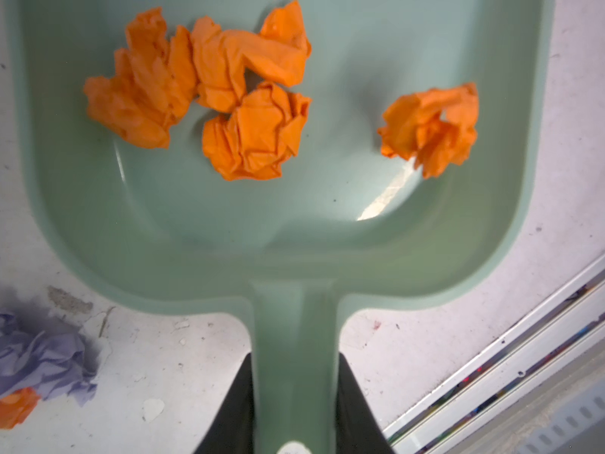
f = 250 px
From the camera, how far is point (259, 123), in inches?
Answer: 3.0 inches.
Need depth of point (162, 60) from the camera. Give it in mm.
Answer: The depth is 72 millimetres.
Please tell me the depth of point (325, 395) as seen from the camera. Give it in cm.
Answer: Around 7.4 centimetres.
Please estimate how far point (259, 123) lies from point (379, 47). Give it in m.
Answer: Approximately 0.052 metres.
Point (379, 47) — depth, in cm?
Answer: That's 9.0 centimetres.
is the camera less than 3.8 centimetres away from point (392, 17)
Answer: no
